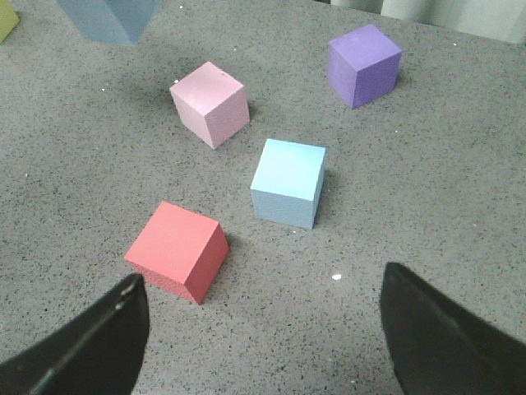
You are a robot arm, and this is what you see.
Prompt: Is the purple cube at pixel (364, 58) too wide to fit between the fingers when they open to 20 cm? True or false?
Response: False

Prompt: The red cube at pixel (179, 251) doesn't move. Which way, right or left, does the purple cube at pixel (364, 58) need to travel in the image to reach it?
Response: Left

Prompt: With the red cube at pixel (179, 251) as the reference, is the purple cube at pixel (364, 58) down or up on screen?
Response: Up

Prompt: Can you tell me if the red cube at pixel (179, 251) is narrow enough for a gripper that opens to 10 cm? True or false?
Response: True

